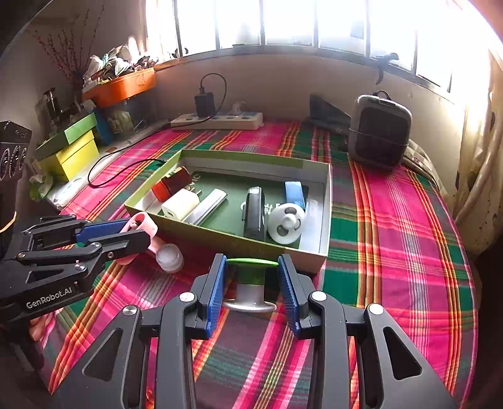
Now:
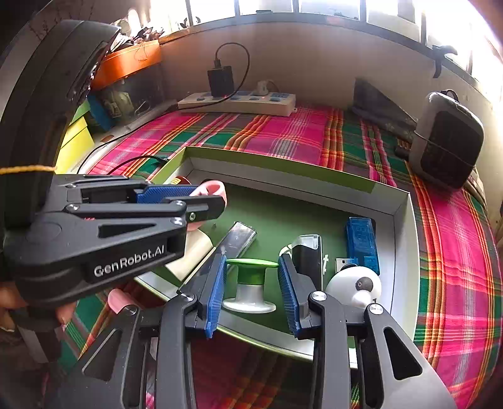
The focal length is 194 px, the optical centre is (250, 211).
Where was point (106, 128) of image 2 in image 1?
[108, 142]
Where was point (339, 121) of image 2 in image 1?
[296, 130]
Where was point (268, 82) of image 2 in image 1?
[241, 104]
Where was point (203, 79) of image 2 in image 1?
[191, 103]
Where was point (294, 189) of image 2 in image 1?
[252, 172]
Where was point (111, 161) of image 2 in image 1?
[120, 165]
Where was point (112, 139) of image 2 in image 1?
[115, 150]
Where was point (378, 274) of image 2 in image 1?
[303, 209]
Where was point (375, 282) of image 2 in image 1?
[299, 210]
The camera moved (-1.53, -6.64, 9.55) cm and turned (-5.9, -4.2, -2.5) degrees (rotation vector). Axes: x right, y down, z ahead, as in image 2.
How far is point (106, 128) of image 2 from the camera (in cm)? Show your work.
Match in image 1: (108, 142)
Lens distortion: too large to triangulate
Depth ~ 41.2 cm
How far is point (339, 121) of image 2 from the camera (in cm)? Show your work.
Match in image 1: (296, 130)
Lens distortion: too large to triangulate
Depth ~ 30.7 cm
